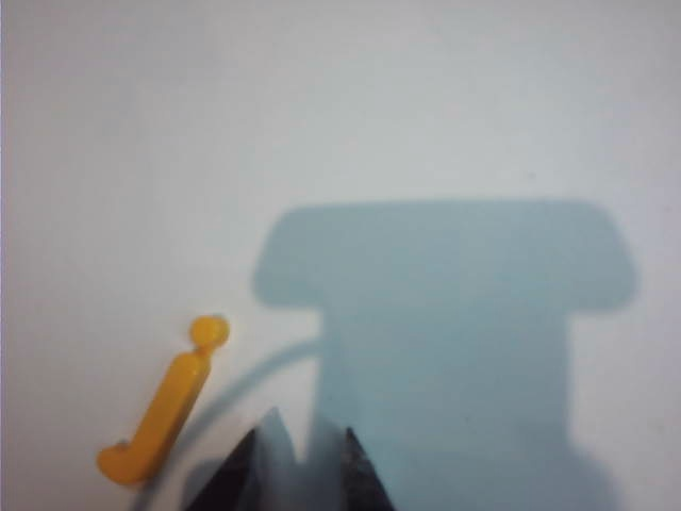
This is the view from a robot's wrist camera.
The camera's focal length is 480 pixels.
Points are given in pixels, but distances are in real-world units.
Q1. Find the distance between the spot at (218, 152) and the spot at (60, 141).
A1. Roughly 40 millimeters

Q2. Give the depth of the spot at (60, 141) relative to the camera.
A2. Roughly 114 millimeters

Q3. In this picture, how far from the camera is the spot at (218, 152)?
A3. Roughly 106 millimeters

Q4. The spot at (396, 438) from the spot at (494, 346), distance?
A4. Roughly 25 millimeters

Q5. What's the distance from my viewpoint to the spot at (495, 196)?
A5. Roughly 94 millimeters

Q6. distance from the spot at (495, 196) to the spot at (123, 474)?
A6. Roughly 90 millimeters

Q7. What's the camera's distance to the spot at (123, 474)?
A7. Roughly 94 millimeters

